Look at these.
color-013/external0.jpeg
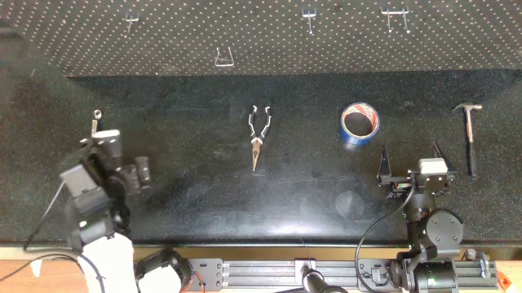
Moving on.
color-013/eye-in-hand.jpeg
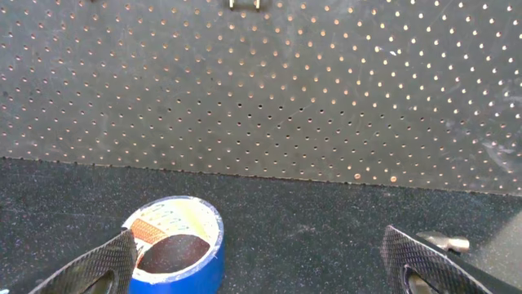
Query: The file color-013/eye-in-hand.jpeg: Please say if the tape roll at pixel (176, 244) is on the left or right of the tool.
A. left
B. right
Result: A
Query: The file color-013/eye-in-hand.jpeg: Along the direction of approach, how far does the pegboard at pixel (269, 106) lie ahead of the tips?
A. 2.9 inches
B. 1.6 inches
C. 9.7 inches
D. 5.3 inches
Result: C
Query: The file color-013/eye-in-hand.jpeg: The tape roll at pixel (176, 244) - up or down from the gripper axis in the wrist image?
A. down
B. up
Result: A
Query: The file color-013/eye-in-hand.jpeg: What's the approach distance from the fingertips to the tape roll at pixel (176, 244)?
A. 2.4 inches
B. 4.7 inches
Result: B
